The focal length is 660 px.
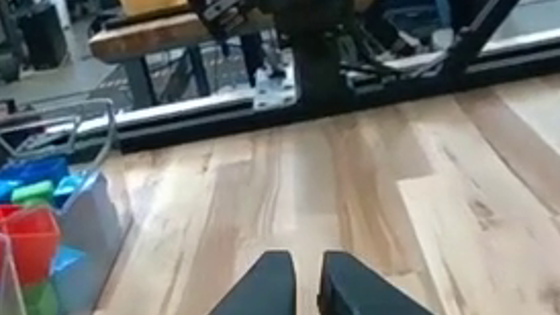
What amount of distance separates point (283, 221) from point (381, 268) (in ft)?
0.370

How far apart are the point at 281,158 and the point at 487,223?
24.7 cm

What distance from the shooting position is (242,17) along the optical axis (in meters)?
0.596

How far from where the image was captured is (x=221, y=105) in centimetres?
80.8

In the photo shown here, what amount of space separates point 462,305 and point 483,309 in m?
0.012

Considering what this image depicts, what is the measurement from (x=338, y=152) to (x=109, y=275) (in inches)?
10.01

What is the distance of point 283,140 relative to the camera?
71.1 centimetres

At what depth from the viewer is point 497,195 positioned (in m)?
0.503

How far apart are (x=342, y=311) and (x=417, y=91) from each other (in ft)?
2.224

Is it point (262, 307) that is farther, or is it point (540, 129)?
point (540, 129)

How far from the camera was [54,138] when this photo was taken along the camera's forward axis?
81.3 cm

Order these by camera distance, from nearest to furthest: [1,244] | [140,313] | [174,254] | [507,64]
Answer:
[1,244], [140,313], [174,254], [507,64]

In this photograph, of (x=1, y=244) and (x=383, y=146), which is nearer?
(x=1, y=244)

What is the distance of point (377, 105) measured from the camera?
2.452 ft

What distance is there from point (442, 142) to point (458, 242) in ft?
0.597

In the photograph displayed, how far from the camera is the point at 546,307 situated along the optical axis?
0.370 metres

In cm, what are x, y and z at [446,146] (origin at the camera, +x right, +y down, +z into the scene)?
(14.9, -1.0, 60.5)

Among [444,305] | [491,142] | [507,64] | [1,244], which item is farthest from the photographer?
[507,64]

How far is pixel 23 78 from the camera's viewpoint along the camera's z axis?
4.865 m

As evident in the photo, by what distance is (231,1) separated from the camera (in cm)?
58.9

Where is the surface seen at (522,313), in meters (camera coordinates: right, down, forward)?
(0.133, 0.086, 0.368)

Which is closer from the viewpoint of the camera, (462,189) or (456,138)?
(462,189)

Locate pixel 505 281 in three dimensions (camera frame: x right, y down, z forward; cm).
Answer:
(13.4, 7.4, 39.9)
